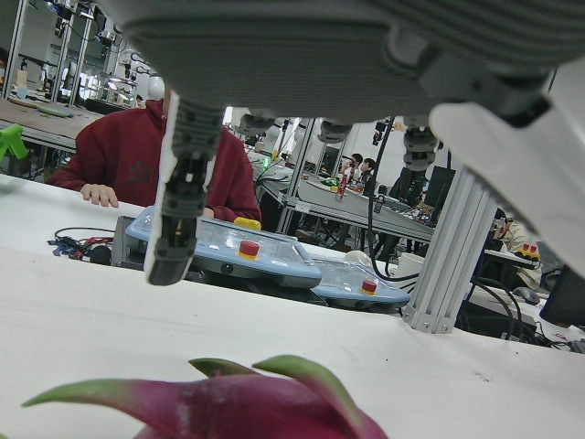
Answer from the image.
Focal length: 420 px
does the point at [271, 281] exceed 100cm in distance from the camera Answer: no
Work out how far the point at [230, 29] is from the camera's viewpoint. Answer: 7.9cm
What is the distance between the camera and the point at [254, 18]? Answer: 7.7cm
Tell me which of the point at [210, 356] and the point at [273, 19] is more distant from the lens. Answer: the point at [210, 356]
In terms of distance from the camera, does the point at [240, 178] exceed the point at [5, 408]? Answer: yes
